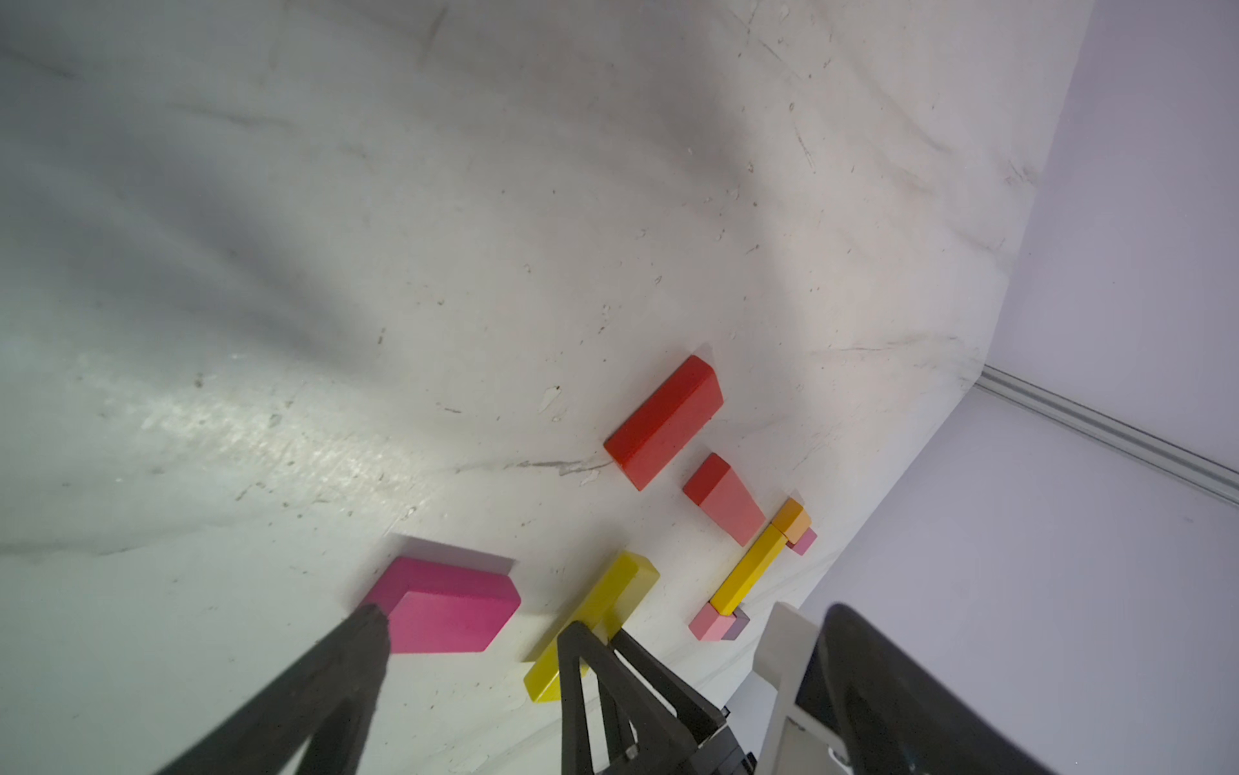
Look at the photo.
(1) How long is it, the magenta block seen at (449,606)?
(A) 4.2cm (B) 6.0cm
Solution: (B) 6.0cm
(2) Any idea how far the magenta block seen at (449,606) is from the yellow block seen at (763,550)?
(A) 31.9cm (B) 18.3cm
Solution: (A) 31.9cm
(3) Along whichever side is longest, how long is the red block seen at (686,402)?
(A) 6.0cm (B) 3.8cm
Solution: (A) 6.0cm
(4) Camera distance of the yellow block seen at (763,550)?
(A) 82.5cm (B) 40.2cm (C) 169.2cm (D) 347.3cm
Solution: (B) 40.2cm
